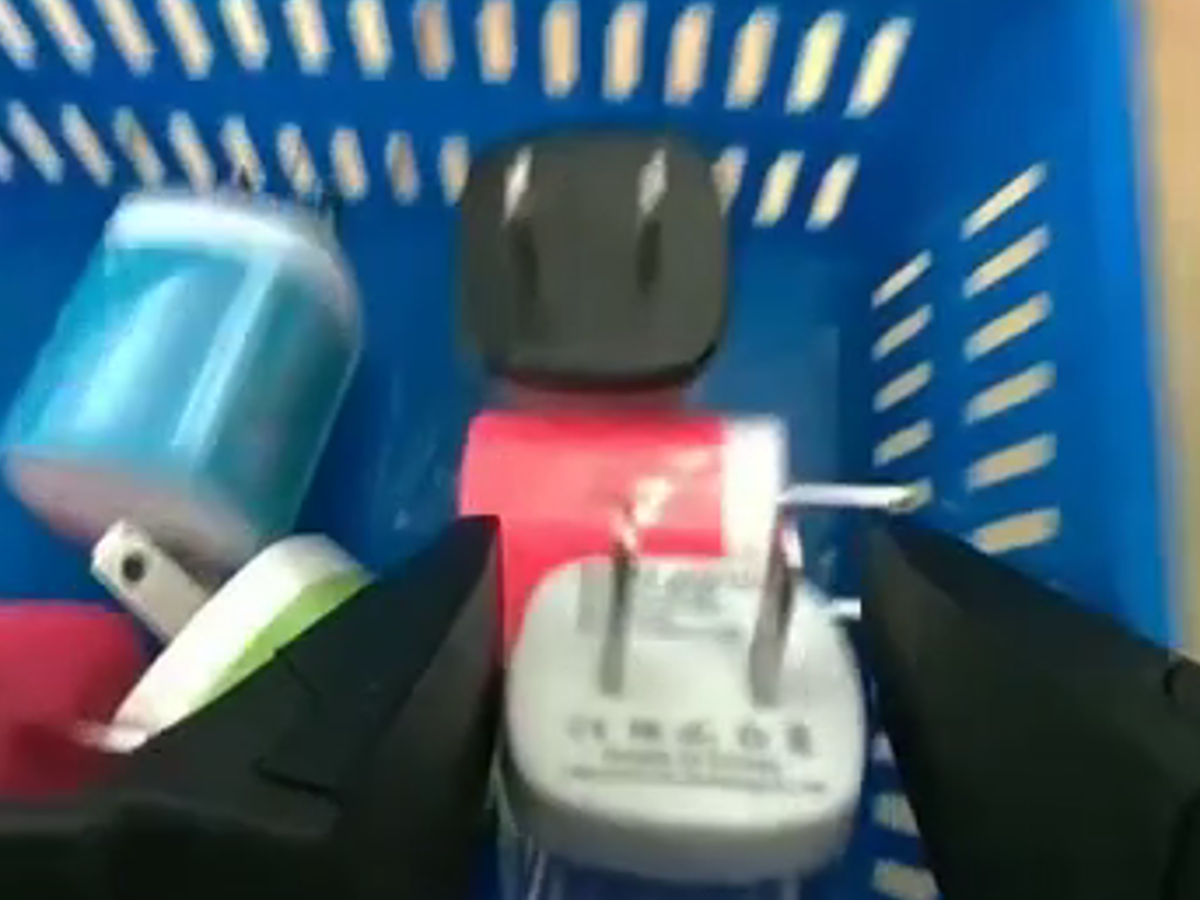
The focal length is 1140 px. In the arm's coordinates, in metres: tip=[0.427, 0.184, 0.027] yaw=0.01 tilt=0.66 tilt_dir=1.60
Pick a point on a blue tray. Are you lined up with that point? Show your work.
Blue tray: at (1054, 274)
Going straight down, the gripper lands at: (695, 554)
Error right in the picture ≈ 0.034 m
Error up in the picture ≈ 0.026 m
Picture right, in the arm's axes = (cos(yaw), sin(yaw)) = (cos(0.01), sin(0.01)) = (1.000, 0.010)
Picture up, in the arm's axes = (-sin(yaw), cos(yaw)) = (-0.010, 1.000)
Move = error right * picture right + error up * picture up = 0.034 * (1.000, 0.010) + 0.026 * (-0.010, 1.000) = (0.034, 0.026) m
Target = tip + move = (0.427, 0.184) + (0.034, 0.026) = (0.461, 0.210) m
Distance to move = sqrt(0.034^2 + 0.026^2) = 0.043 m
Lined up (within 0.02 m)? 0.043 >= 0.02, so no
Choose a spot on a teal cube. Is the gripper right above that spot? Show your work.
Teal cube: at (180, 400)
Going straight down, the gripper lands at: (695, 554)
Error right in the picture ≈ -0.053 m
Error up in the picture ≈ 0.017 m
Picture right, in the arm's axes = (cos(yaw), sin(yaw)) = (cos(0.01), sin(0.01)) = (1.000, 0.010)
Picture up, in the arm's axes = (-sin(yaw), cos(yaw)) = (-0.010, 1.000)
Move = error right * picture right + error up * picture up = -0.053 * (1.000, 0.010) + 0.017 * (-0.010, 1.000) = (-0.053, 0.016) m
Target = tip + move = (0.427, 0.184) + (-0.053, 0.016) = (0.374, 0.200) m
Distance to move = sqrt((-0.053)^2 + 0.016^2) = 0.055 m
Lined up (within 0.02 m)? 0.055 >= 0.02, so no
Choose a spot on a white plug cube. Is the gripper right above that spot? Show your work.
White plug cube: at (683, 719)
Going straight down, the gripper lands at: (695, 554)
Error right in the picture ≈ -0.003 m
Error up in the picture ≈ -0.015 m
Picture right, in the arm's axes = (cos(yaw), sin(yaw)) = (cos(0.01), sin(0.01)) = (1.000, 0.010)
Picture up, in the arm's axes = (-sin(yaw), cos(yaw)) = (-0.010, 1.000)
Move = error right * picture right + error up * picture up = -0.003 * (1.000, 0.010) + (-0.015) * (-0.010, 1.000) = (-0.003, -0.015) m
Target = tip + move = (0.427, 0.184) + (-0.003, -0.015) = (0.424, 0.169) m
Distance to move = sqrt((-0.003)^2 + (-0.015)^2) = 0.015 m
Lined up (within 0.02 m)? 0.015 < 0.02, so yes
